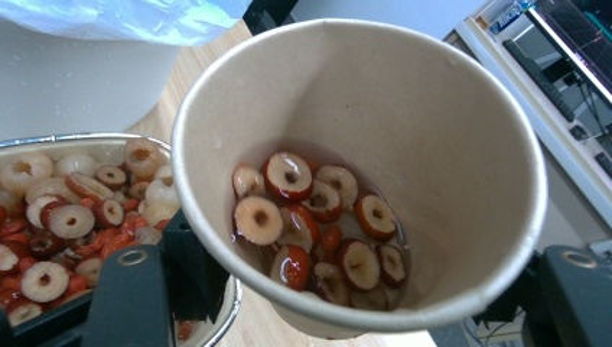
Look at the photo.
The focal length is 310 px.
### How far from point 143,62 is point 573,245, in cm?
148.4 cm

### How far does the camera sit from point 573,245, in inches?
45.3 in

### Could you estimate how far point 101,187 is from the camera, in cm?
17.1 cm

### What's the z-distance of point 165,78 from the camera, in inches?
13.0 in

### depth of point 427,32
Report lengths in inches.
52.0 in

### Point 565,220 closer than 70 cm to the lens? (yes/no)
no

